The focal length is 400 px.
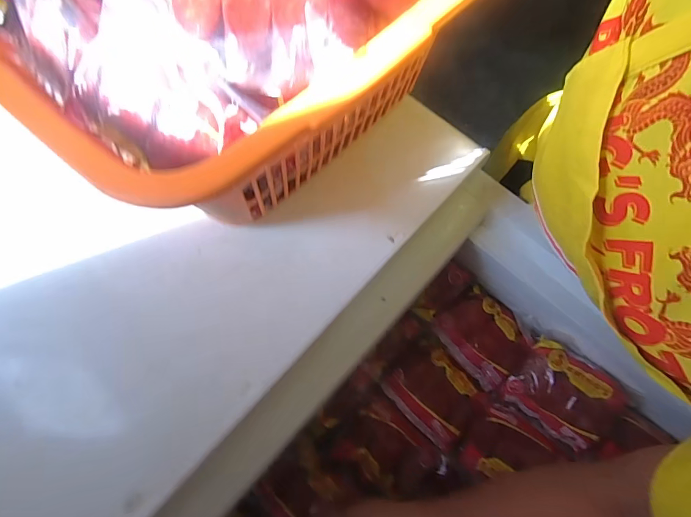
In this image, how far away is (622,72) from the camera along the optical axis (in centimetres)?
21.9

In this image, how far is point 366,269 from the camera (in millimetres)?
399

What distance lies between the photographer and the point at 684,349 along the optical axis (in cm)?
21.4

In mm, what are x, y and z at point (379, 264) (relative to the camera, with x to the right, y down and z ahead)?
(36, 6, 398)

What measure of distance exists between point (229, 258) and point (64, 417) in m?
0.200

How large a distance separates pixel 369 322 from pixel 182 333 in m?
0.184

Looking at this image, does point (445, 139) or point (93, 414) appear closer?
point (93, 414)

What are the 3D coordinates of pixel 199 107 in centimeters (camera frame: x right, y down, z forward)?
(-9.7, -10.2, 28.0)

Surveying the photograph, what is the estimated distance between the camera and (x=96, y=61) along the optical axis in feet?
0.953

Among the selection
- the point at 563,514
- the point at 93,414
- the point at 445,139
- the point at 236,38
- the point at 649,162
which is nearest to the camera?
the point at 649,162

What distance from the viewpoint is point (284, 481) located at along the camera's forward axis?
1.647 feet

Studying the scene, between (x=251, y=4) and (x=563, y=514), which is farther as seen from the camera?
(x=563, y=514)

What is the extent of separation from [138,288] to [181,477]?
0.577 ft

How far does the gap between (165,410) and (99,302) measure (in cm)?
12.3

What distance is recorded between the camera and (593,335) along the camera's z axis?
45.3cm

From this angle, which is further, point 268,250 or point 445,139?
point 445,139

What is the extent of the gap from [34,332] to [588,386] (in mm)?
586

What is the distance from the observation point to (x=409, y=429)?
50.7cm

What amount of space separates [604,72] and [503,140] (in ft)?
1.089

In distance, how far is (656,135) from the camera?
0.673 ft

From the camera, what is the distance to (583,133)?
0.824 ft

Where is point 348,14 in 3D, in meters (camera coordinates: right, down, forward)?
(0.004, -0.175, 0.290)

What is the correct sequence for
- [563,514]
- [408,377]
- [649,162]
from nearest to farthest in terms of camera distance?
[649,162] < [563,514] < [408,377]
